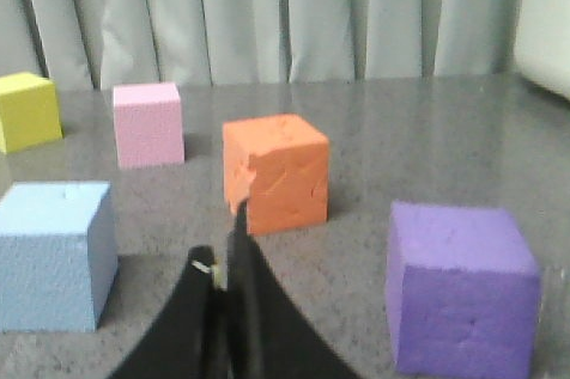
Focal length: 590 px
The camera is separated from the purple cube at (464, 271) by 26.0 cm.
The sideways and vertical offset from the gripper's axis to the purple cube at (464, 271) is 10.5 cm to the right and 8.0 cm down.
